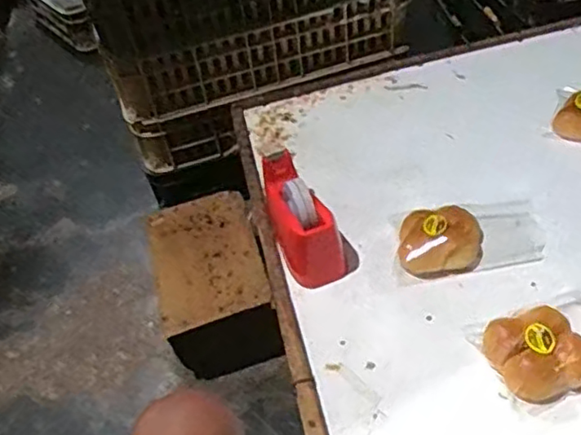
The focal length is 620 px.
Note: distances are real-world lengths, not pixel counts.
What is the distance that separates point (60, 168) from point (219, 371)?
2.375ft

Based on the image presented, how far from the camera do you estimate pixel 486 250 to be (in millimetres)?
835

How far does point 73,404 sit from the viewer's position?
107.2cm

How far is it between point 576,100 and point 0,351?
1.086m

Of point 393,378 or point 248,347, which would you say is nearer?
point 393,378

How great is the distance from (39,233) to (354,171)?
0.758 m

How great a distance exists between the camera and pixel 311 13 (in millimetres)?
1105

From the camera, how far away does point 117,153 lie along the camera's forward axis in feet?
4.816

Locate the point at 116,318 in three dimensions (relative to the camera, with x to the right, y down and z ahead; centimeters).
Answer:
(-32.6, 19.0, 117.0)

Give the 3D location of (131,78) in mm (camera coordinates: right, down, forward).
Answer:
(-278, -244, 1092)

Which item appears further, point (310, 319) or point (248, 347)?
point (248, 347)

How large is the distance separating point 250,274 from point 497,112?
498 mm

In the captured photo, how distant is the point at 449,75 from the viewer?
1122 mm

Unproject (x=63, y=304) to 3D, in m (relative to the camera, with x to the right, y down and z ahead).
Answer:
(-0.444, 0.170, 1.227)

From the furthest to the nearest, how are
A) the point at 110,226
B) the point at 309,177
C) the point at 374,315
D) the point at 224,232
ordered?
the point at 110,226, the point at 224,232, the point at 309,177, the point at 374,315

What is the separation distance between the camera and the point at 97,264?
1.296 meters

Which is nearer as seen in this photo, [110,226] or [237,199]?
[237,199]

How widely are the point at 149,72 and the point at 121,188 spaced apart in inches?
15.52

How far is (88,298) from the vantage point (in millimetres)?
1227

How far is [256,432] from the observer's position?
964 millimetres

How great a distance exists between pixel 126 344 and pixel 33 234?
39.9 cm

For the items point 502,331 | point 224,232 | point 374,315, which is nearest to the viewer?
point 502,331

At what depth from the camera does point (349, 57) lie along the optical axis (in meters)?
1.188
